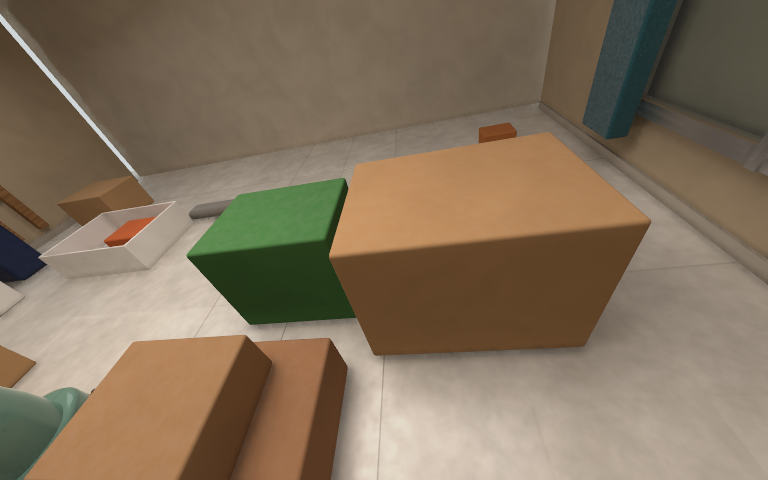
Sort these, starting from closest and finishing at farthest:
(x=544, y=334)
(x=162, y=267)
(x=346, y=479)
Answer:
(x=346, y=479) < (x=544, y=334) < (x=162, y=267)

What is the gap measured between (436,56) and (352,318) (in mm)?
3183

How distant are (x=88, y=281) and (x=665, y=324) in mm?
4012

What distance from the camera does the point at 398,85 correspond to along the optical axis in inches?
134.27

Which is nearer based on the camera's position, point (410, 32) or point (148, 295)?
point (148, 295)

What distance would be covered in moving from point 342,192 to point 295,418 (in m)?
1.026

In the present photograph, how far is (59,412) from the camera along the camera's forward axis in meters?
1.144

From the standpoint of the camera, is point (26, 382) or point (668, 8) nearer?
point (668, 8)

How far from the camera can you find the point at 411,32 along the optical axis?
10.032ft

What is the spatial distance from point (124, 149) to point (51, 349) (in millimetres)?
3624

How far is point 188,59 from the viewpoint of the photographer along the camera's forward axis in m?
3.348

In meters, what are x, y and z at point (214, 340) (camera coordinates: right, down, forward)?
(-0.614, 0.364, 0.983)

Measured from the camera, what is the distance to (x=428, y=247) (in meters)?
0.850

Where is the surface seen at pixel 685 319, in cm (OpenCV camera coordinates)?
(132.0, 34.8, 118.9)

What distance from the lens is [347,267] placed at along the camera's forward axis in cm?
92.8

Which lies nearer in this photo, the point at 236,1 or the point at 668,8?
the point at 668,8

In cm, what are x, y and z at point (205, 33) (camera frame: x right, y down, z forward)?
(-208.1, -240.8, 316.7)

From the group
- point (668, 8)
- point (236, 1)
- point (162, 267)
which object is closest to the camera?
point (668, 8)

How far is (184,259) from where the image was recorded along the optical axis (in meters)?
2.346

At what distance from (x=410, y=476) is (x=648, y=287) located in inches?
55.01

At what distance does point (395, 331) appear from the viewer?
3.867 feet

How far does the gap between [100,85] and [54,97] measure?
510mm

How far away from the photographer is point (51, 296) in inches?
91.46
